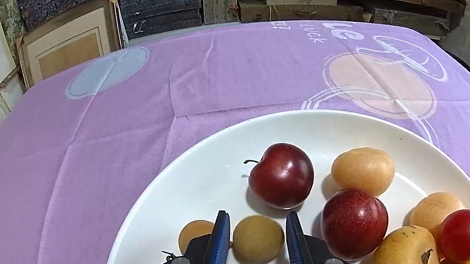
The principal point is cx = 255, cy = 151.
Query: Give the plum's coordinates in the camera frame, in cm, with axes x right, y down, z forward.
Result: (1.3, 1.0, 13.9)
